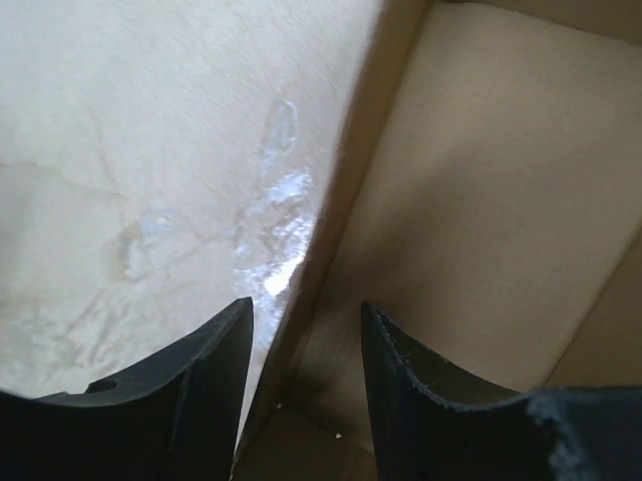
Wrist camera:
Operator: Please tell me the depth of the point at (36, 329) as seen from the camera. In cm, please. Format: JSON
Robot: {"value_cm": 22.7}
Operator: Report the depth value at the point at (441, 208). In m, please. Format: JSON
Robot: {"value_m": 0.141}
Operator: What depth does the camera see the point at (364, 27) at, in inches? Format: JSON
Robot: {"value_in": 5.5}
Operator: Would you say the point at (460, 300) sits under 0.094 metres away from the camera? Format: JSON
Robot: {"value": false}
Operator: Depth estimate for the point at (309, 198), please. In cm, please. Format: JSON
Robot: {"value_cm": 15.8}
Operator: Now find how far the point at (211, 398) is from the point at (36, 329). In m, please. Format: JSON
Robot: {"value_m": 0.197}
